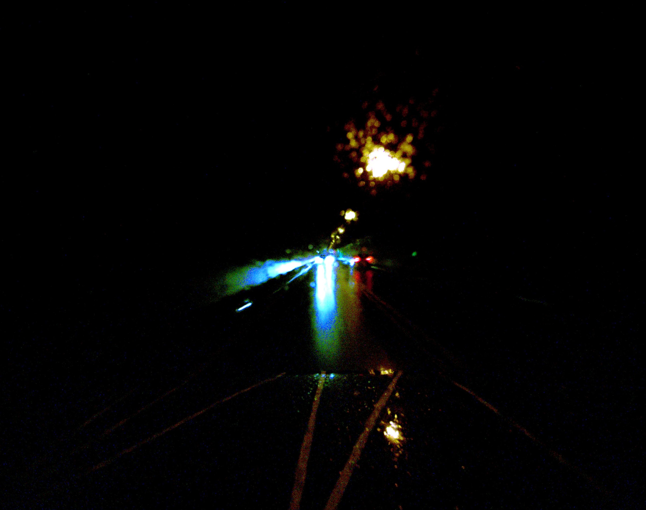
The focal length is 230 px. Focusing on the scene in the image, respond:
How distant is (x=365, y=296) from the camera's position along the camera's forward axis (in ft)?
28.4

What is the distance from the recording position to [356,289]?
1025 cm

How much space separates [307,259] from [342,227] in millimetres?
15423

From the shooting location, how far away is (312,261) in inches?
2010

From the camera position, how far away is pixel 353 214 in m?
19.4

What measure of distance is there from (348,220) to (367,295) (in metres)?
14.4

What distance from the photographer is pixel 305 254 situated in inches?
1565

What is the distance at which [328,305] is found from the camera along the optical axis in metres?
7.42

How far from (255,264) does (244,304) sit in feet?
13.8

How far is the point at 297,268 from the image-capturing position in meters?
25.8

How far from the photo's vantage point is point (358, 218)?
2307cm

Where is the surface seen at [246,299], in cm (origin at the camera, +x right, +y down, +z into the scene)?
(-276, 150, 801)

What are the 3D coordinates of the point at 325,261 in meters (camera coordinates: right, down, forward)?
(0.16, 0.69, 37.23)

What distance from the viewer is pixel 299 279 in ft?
51.3

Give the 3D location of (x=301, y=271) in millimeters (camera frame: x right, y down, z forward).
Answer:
(-2227, 1293, 21773)
